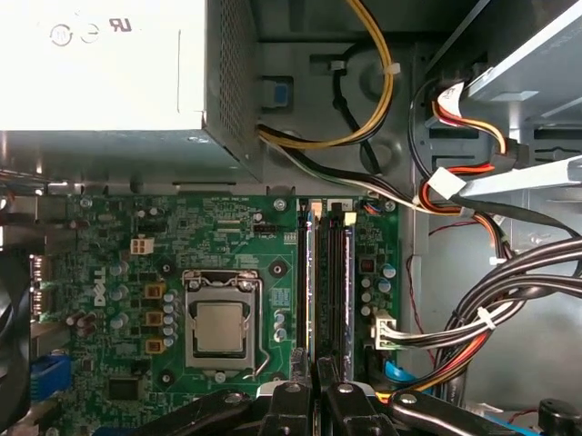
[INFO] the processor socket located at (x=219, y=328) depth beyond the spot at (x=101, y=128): 136 mm.
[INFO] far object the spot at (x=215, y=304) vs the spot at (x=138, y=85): The spot at (x=215, y=304).
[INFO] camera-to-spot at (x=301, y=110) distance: 252 mm.
